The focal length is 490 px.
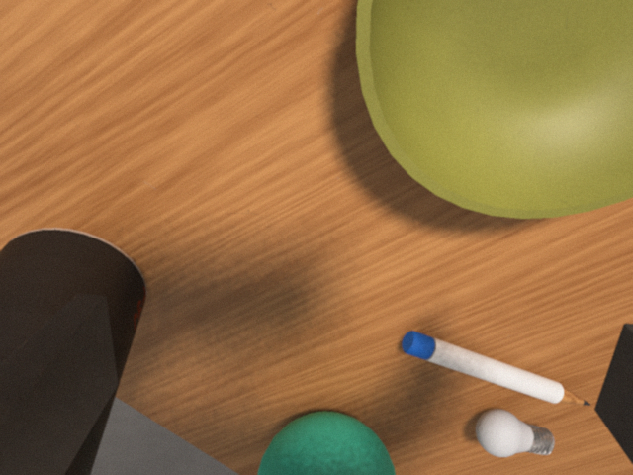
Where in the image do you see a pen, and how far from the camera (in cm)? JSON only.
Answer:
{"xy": [487, 368], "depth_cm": 22.2}

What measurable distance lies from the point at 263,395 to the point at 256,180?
0.411 feet

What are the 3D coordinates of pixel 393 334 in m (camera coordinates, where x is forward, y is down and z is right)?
(0.219, 0.043, 0.034)

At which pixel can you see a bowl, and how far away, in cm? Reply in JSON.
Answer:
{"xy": [504, 99], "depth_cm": 14.5}

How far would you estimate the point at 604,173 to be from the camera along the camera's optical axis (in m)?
0.14

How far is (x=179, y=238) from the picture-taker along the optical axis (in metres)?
0.18

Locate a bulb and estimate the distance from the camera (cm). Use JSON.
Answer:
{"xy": [511, 434], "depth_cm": 24.2}

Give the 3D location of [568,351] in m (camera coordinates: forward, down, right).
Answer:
(0.231, 0.053, 0.118)

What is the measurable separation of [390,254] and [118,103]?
107 mm

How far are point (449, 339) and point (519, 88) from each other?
119 mm

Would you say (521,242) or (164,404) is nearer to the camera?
(521,242)

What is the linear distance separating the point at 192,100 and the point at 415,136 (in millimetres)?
67

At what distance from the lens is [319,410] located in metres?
0.26

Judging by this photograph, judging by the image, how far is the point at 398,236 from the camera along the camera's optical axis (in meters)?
0.18

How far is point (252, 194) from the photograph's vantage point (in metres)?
0.17

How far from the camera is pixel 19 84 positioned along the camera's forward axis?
142 mm

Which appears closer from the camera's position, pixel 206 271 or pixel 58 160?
pixel 58 160

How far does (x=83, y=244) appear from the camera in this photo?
16.8cm

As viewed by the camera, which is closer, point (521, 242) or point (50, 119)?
point (50, 119)

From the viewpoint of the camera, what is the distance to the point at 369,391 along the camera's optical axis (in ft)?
0.81
